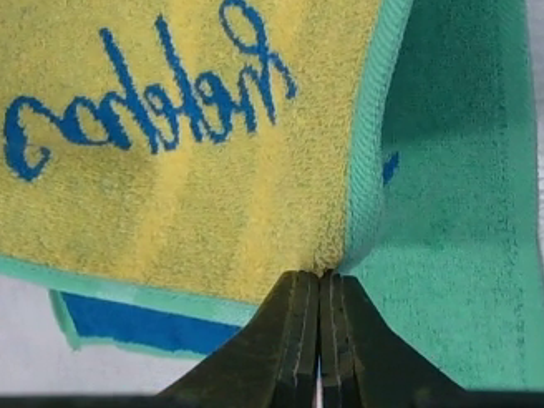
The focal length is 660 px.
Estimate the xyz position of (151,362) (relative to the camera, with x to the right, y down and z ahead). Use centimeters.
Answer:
(-6.0, 8.0, 33.5)

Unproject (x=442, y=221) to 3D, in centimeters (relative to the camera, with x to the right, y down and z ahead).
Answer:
(5.7, 0.6, 21.6)

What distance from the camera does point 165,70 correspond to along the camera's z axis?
220mm

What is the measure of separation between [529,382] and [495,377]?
1.2 centimetres

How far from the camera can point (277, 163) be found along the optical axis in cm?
18.1

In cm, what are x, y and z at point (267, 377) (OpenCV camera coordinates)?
(0.0, 2.2, 8.5)

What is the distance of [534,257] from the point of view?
0.20 meters

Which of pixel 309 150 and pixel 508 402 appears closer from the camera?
pixel 508 402

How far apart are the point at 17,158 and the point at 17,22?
5.5cm

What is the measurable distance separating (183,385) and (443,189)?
14.6cm

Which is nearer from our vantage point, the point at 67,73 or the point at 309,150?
the point at 309,150

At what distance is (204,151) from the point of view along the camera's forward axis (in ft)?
0.67

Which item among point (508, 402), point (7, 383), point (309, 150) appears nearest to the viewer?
point (508, 402)

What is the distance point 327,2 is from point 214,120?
5.1 cm

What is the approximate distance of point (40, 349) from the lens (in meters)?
0.39

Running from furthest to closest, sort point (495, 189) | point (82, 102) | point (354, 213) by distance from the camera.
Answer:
point (82, 102) → point (495, 189) → point (354, 213)

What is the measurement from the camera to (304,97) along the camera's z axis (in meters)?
0.18

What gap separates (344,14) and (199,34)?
2.24 inches

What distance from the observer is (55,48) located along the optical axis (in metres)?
0.24

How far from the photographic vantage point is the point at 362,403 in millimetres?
73

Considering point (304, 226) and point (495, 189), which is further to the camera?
point (495, 189)

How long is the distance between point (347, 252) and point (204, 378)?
70mm

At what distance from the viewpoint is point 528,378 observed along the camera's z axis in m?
0.22
